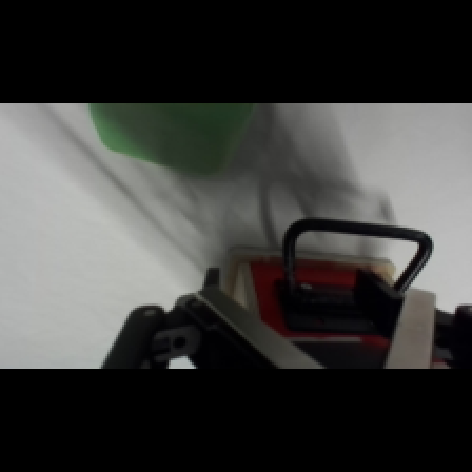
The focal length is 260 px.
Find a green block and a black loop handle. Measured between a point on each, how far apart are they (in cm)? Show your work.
Green block: pixel (194, 138), depth ≈ 13.3 cm
Black loop handle: pixel (424, 243), depth ≈ 16.9 cm
Offset across the image ≈ 15.7 cm
Depth offset = 16.9 - 13.3 = 3.6 cm
Straight-line distance = √(offset across the image² + depth offset²) = √(15.7² + 3.6²) = 16.1 cm
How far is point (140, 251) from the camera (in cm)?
21.1
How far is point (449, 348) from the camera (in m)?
0.105
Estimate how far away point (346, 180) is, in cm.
19.1
